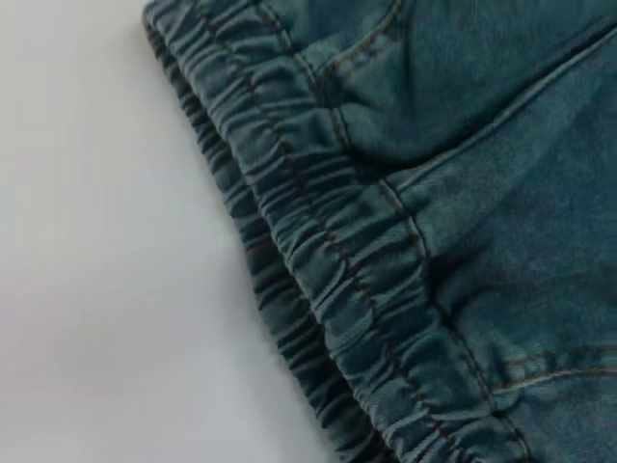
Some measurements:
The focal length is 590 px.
> If I'm looking through this camera, how far away is the surface at (314, 62)?
~9.2 in.
> How far is the surface at (445, 232) from where the picture was taken?
~8.5 in.
> I want to know how far the surface at (149, 69) is from the camera.
~9.8 in.
> Let me know the depth of the surface at (488, 297).
~8.5 in.
> Distance of the surface at (488, 297) relative to the surface at (549, 87)?
~3.3 in.
> is the surface at (405, 292) further away than 4 in from cam
Yes.
> Camera distance of the surface at (549, 87)?
~8.9 in.
> Give me the depth of the surface at (168, 234).
~9.3 in.
